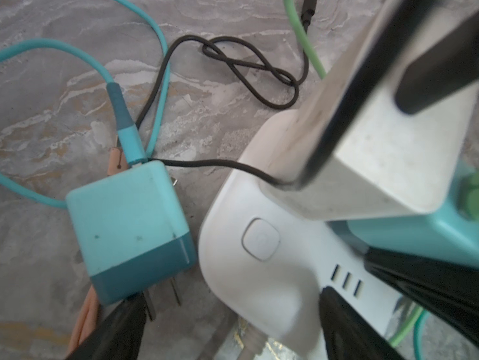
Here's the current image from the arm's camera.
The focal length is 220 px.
Question: In the wrist camera image, what side-to-side and up-down translation aligns the tool tip with the white plastic socket block at x=268, y=273 (m)?
Answer: right: 0.017 m, up: 0.009 m

Question: How much more must the gripper move forward for its fingers to be level with the white plastic socket block at x=268, y=273 (m)?
Answer: 0.006 m

